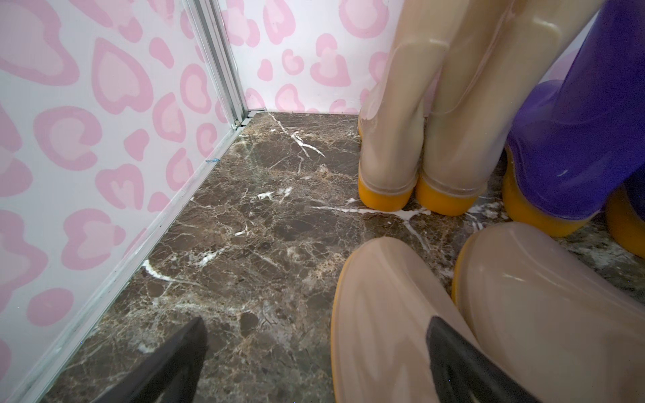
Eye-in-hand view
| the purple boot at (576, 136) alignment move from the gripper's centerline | Right by 0.189 m and up by 0.054 m. |
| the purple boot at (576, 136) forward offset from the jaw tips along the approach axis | 0.102 m. |
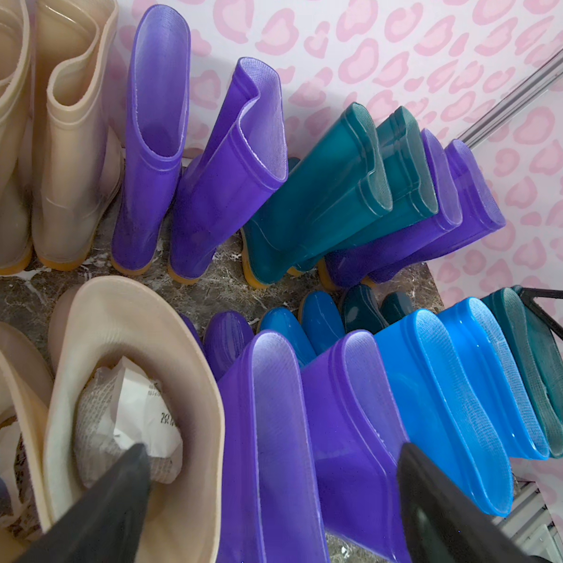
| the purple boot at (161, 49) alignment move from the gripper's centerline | Left by 0.094 m and up by 0.132 m. |
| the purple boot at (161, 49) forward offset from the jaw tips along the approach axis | 0.263 m. |
